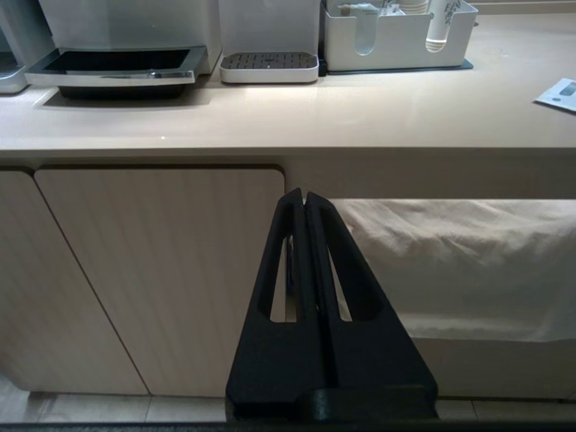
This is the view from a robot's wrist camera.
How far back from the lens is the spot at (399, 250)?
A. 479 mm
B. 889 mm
B. 889 mm
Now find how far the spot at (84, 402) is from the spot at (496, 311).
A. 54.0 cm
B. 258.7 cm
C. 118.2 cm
C. 118.2 cm
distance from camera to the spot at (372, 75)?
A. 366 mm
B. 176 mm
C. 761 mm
C. 761 mm
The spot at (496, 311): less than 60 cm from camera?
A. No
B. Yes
A. No
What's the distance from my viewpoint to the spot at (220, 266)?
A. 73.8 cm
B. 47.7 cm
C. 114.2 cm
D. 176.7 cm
A. 73.8 cm
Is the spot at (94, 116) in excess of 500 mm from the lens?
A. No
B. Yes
B. Yes
